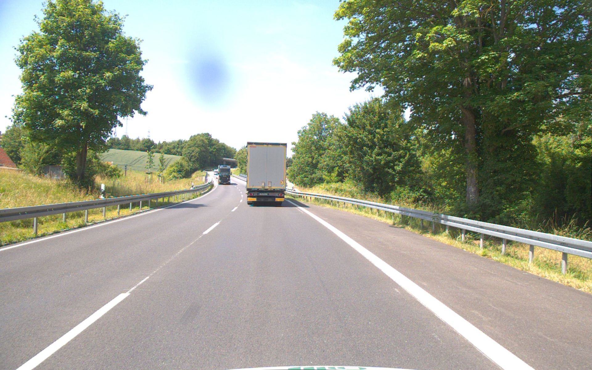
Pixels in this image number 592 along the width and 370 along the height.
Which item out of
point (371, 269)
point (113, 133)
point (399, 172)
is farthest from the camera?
point (399, 172)

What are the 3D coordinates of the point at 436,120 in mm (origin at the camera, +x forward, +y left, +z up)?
(18646, -5087, 2203)

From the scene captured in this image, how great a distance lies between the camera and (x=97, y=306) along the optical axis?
224 inches

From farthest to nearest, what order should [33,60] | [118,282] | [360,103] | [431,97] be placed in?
1. [360,103]
2. [33,60]
3. [431,97]
4. [118,282]

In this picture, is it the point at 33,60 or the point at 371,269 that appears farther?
the point at 33,60

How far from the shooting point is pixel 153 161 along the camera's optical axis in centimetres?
4850

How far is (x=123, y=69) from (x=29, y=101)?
5013mm

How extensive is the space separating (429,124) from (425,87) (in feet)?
7.13

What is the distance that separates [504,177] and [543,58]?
3.88 meters

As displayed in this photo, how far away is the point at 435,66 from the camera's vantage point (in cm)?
1696

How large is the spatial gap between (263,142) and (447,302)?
2574 cm

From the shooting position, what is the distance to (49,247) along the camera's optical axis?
35.3ft

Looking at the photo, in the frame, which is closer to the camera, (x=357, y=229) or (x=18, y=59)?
(x=357, y=229)

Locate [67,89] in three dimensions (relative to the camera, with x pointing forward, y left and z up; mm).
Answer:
(27997, 13105, 4954)

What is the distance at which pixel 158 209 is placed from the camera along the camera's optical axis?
24.2m

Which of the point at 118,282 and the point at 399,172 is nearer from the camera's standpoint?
the point at 118,282

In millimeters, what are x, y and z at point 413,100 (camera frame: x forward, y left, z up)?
(18221, -4111, 2839)

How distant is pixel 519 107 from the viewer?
51.0 feet

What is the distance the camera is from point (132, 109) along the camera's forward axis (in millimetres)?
28971

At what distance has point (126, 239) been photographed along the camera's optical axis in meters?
12.2

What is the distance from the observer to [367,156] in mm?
36048

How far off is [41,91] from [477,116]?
71.3ft

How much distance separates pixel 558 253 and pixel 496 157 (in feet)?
16.5
